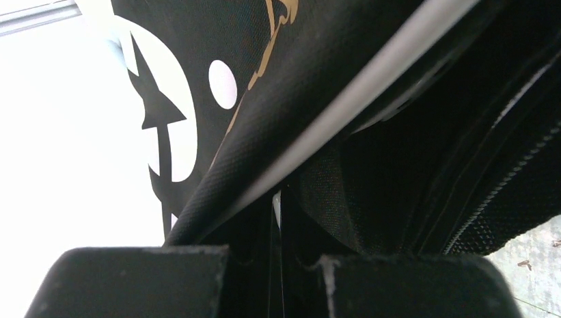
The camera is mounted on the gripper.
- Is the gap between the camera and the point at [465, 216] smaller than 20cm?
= Yes
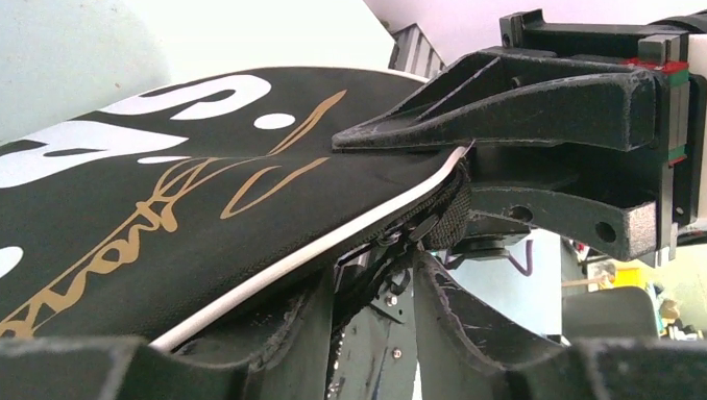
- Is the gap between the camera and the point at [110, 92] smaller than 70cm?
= Yes
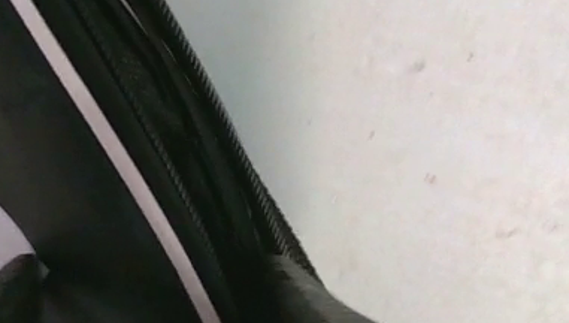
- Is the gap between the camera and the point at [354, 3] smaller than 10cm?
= No
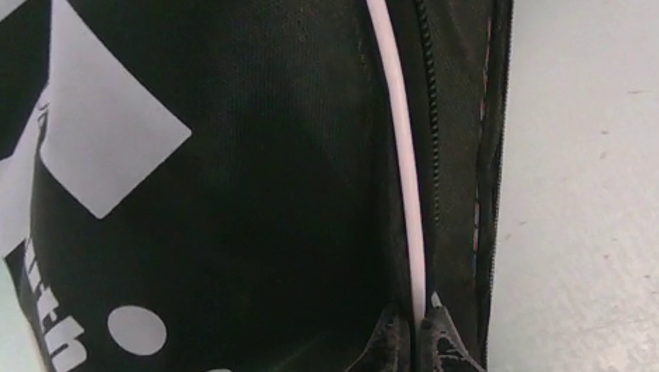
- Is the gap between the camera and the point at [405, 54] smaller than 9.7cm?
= No
